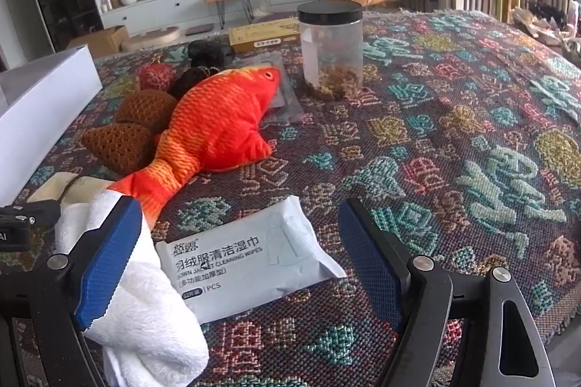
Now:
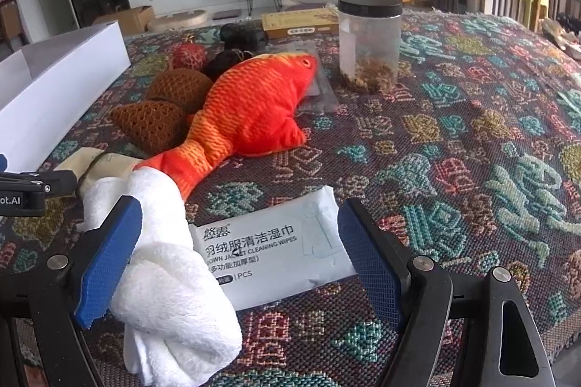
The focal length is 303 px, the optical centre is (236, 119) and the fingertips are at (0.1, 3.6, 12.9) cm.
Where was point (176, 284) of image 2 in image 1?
[132, 300]
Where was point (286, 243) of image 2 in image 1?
[252, 254]
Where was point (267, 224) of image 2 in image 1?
[233, 236]
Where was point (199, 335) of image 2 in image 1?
[160, 348]
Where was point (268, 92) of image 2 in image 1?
[231, 107]
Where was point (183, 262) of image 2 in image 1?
[139, 279]
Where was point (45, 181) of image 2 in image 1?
[29, 214]
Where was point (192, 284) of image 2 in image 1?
[148, 299]
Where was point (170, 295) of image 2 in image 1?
[125, 311]
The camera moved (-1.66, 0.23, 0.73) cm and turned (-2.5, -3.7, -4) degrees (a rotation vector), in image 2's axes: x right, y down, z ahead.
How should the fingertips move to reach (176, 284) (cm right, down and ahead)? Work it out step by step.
In image 1: (132, 300)
Lens distortion: too large to triangulate
Depth ≈ 13.0 cm
Right of the camera ≈ -2.9 cm
Down from the camera ≈ 8.0 cm
From the fingertips = (right, down, depth) - fingertips = (-2.9, 8.0, 13.0) - (0.1, 3.6, 12.9) = (-3.0, 4.4, 0.1) cm
Between the fingers? no
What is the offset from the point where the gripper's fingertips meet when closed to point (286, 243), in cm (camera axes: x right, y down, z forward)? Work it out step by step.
In image 1: (252, 254)
Lens distortion: too large to triangulate
Depth ≈ 19.2 cm
Right of the camera ≈ 3.4 cm
Down from the camera ≈ 8.4 cm
From the fingertips = (right, down, depth) - fingertips = (3.4, 8.4, 19.2) - (0.1, 3.6, 12.9) = (3.3, 4.8, 6.3) cm
Between the fingers? no
